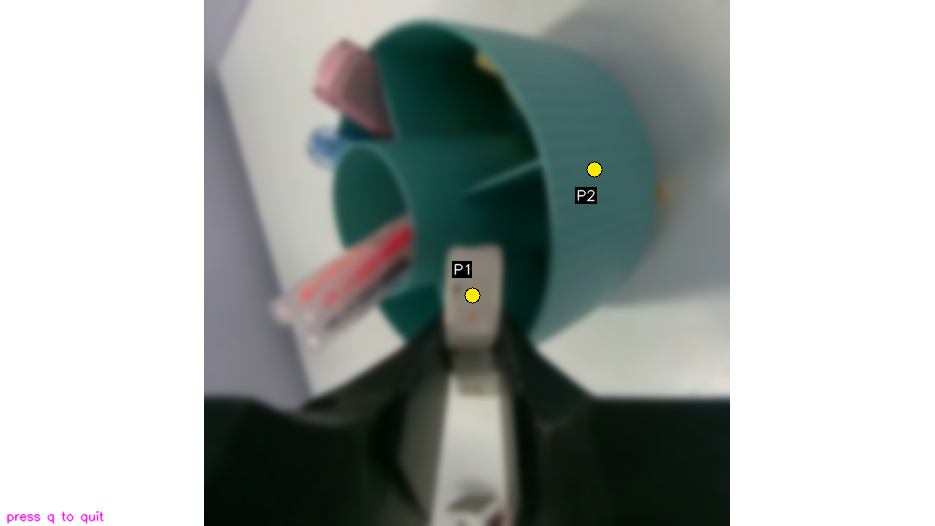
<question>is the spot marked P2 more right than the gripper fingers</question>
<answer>Yes.</answer>
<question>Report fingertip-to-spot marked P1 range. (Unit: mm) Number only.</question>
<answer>19</answer>
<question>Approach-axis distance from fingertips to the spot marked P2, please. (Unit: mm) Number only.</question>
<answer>46</answer>
